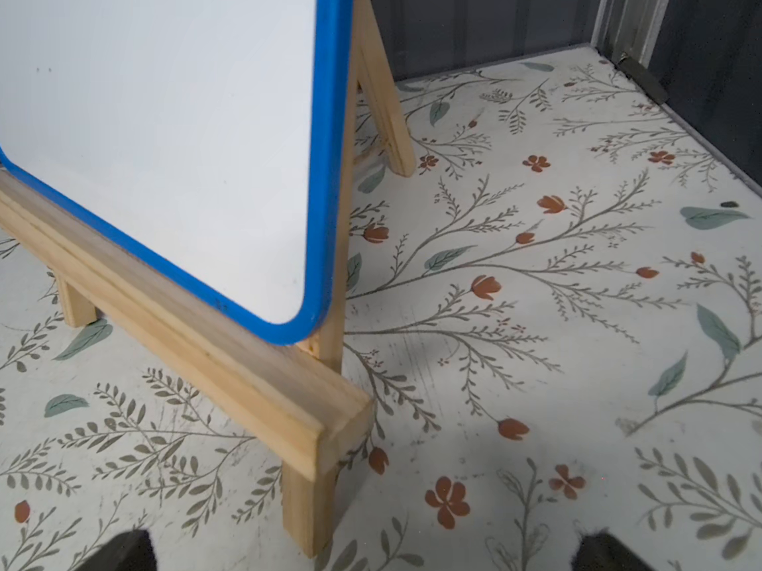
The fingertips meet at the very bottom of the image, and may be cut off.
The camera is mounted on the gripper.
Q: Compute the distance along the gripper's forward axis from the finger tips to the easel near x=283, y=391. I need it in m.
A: The easel near x=283, y=391 is 0.026 m ahead.
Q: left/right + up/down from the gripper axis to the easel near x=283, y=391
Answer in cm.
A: The gripper should go 2.1 cm left and 2.1 cm up.
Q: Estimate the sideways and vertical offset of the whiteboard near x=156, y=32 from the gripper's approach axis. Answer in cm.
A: Shift 5.4 cm left and 9.4 cm up.
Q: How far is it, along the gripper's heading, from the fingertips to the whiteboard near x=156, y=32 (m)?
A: 0.065 m along the approach axis.
